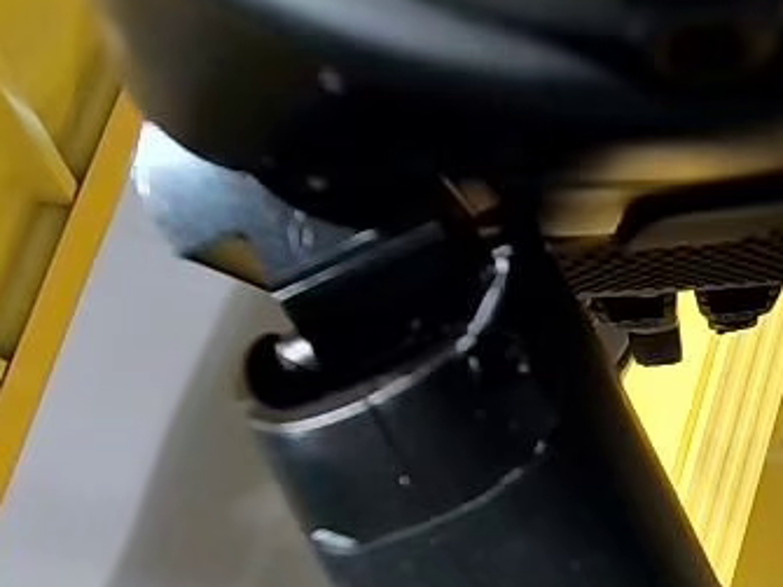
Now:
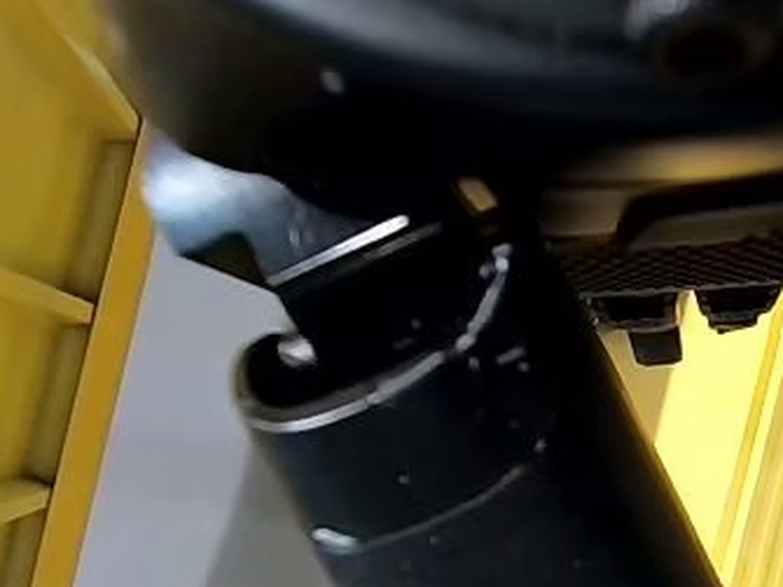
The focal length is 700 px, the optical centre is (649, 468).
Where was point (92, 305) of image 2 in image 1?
[5, 362]
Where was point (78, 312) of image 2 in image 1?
out of view
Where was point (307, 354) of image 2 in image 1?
on the gripper
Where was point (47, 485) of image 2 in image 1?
out of view
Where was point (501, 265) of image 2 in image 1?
on the gripper
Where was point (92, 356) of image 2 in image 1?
out of view
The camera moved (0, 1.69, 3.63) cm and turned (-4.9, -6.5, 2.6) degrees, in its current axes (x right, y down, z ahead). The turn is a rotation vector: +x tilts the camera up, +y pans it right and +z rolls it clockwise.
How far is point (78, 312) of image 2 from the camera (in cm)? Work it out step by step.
In image 1: out of view, so can't triangulate
Estimated depth ≈ 60.5 cm
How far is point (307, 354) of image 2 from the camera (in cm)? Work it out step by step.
In image 1: it moves with the camera, so can't triangulate
Estimated depth ≈ 5.7 cm
